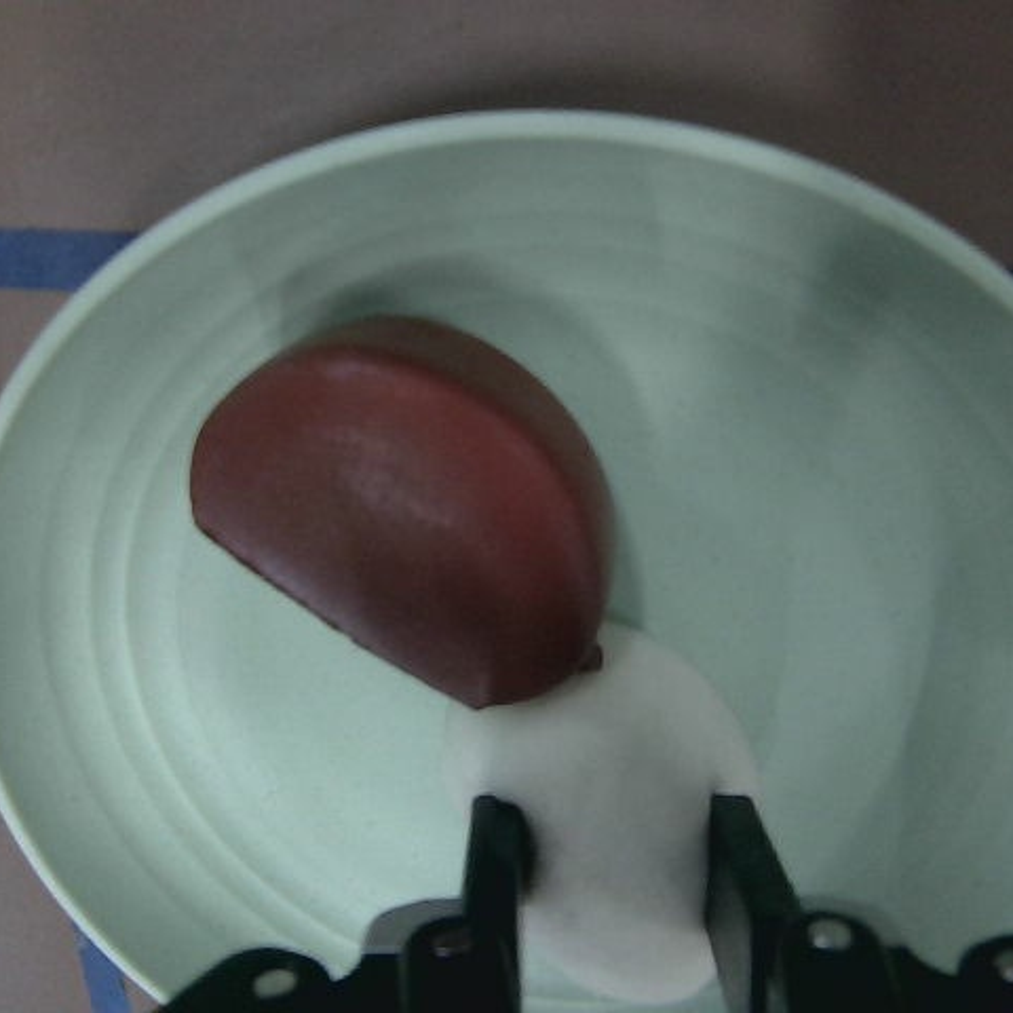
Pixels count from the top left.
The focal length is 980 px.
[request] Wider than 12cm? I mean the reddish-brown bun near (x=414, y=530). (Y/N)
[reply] N
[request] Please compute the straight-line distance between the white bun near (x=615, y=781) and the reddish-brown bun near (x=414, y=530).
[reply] approximately 5.3cm
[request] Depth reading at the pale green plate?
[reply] approximately 15.1cm
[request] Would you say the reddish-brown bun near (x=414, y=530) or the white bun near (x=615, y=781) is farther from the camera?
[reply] the white bun
